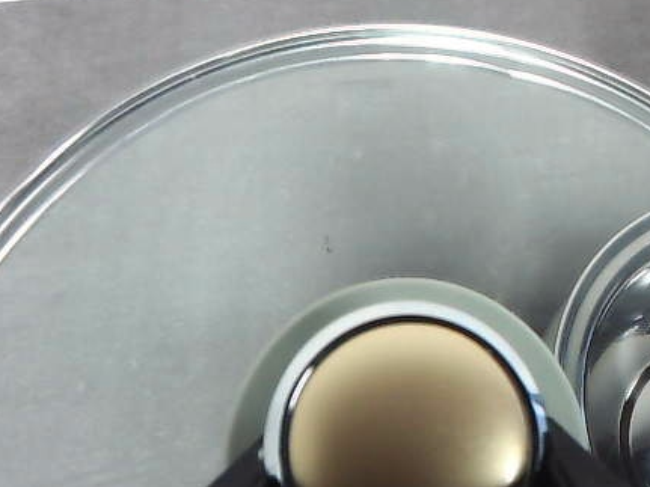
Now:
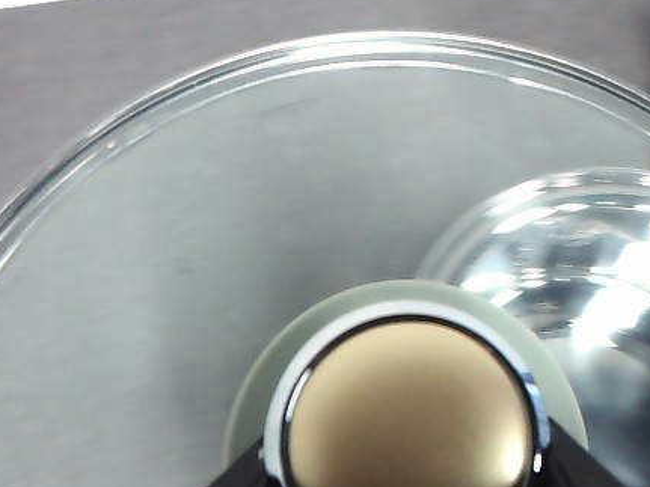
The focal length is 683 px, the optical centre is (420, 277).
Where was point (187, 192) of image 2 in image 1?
[335, 173]
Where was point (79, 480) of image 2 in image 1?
[220, 435]
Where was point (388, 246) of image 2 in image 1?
[525, 244]
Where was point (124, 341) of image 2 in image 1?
[269, 310]
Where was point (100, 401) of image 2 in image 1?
[244, 364]
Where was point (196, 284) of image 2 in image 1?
[338, 262]
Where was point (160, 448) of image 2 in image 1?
hidden
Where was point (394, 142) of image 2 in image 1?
[539, 140]
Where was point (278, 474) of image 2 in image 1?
on the gripper
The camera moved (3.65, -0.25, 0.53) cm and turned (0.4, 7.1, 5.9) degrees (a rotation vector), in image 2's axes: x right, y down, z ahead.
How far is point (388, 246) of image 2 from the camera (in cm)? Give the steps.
In image 1: (525, 244)
Lens distortion: small
Without the rotation = (525, 244) rotated by (-0.4, -7.1, -5.9) degrees = (436, 243)
Parallax in x = 436 − 388 = 48 px
Pixels from centre = 436 − 420 = 16 px
Depth = (focal length × move right − pixels from centre × move ahead) ÷ parallax = (683 × 3.65 − 16 × 0.53) ÷ 48 = (2492.95 − 8.48) ÷ 48 = 2484.47 ÷ 48 = 51.8 cm
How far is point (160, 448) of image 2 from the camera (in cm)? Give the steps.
In image 1: hidden, so can't triangulate
Estimated depth ≈ 43.5 cm
